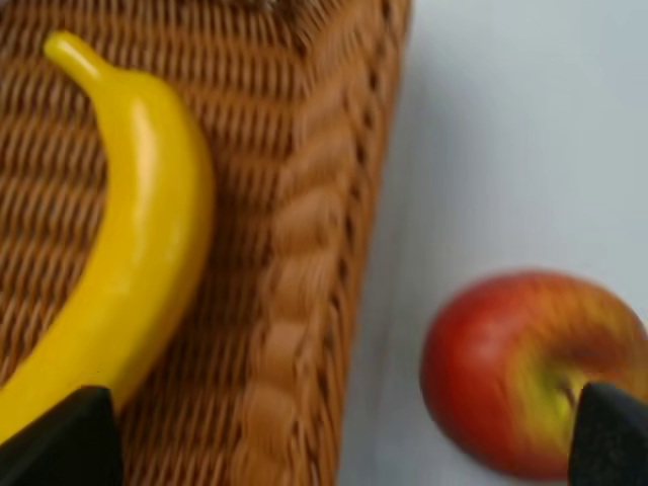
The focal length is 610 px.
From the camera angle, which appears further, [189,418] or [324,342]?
[189,418]

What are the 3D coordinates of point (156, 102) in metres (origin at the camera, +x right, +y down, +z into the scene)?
(-0.062, -0.054, 0.230)

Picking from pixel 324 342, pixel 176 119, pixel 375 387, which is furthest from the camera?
pixel 375 387

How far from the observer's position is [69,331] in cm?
20.9

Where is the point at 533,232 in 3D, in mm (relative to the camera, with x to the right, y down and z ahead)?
(93, -7, 271)

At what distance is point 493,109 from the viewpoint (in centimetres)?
27.5

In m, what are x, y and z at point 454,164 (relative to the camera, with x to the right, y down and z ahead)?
(0.059, -0.037, 0.272)

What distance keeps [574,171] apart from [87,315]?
0.692 feet

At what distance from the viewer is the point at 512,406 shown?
19.9 cm

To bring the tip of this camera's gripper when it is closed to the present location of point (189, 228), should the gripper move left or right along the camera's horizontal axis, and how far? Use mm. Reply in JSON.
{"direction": "left", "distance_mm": 52}

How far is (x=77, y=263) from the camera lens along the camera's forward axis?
0.248 m

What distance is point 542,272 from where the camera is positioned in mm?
214

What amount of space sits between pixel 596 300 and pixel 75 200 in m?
0.200

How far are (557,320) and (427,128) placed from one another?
0.110 meters

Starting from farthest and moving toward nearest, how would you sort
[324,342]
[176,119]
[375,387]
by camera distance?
[375,387] → [176,119] → [324,342]

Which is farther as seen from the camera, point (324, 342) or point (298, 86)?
point (298, 86)

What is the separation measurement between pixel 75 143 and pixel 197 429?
0.127 metres

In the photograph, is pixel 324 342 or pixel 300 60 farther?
pixel 300 60

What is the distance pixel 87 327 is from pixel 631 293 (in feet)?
0.739

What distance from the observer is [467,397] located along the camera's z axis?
0.208 metres

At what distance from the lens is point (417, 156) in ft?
0.889

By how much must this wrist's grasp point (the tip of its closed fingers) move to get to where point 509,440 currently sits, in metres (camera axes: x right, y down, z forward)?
(0.056, 0.032, 0.080)

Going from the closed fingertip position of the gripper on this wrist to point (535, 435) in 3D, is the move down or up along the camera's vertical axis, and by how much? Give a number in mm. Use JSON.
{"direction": "down", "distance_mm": 30}

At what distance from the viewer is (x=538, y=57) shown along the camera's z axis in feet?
0.913

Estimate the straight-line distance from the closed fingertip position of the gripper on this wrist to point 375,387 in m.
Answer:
0.147

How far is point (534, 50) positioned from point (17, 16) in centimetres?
22.4

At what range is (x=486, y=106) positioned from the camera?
0.275 m
